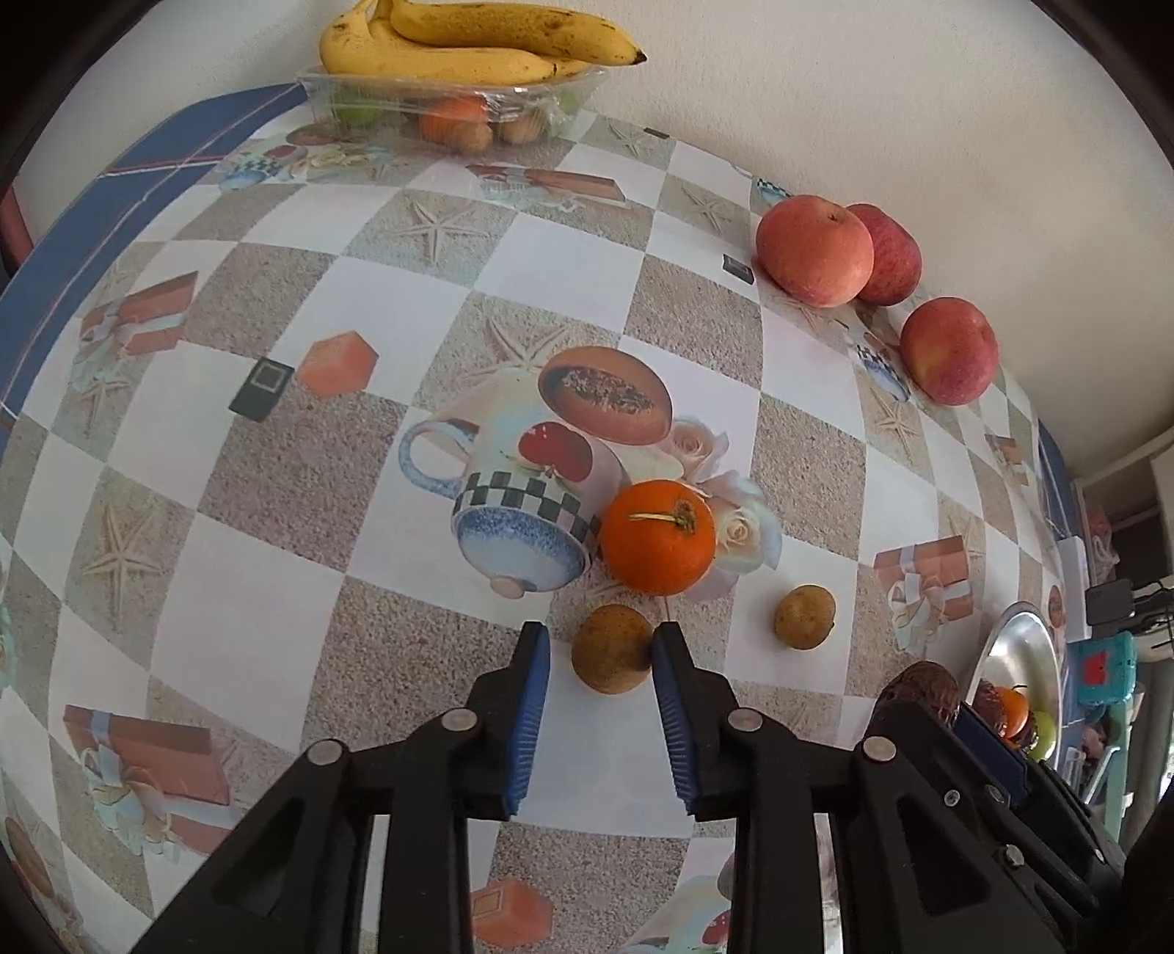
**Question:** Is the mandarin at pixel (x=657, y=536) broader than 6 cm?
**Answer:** no

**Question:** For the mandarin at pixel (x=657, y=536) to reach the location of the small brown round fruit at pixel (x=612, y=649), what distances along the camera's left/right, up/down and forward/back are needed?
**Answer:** left: 1.3 cm, down: 3.1 cm and back: 0.6 cm

